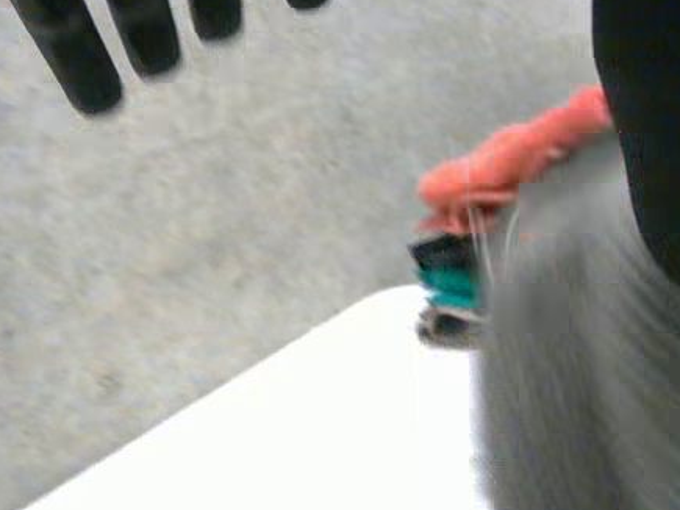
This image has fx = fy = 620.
- Which of the surface at (405, 57) or the surface at (85, 327) is the shorter distance from the camera?
- The surface at (85, 327).
- What distance is the surface at (322, 175) from the camera at? I need it in cm.
- 92.2 cm.
- I want to know how far the surface at (440, 116) is from the camera. I need it in cm.
- 112.4 cm.
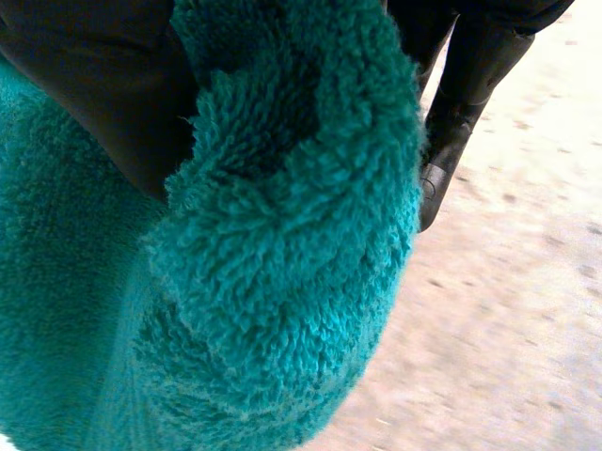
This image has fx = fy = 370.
- What distance is the surface at (561, 56) from the camera at? I need it in cm.
- 53.8 cm.
- I want to know how far the surface at (555, 339) is from the camera. I need it in cm.
- 42.9 cm.
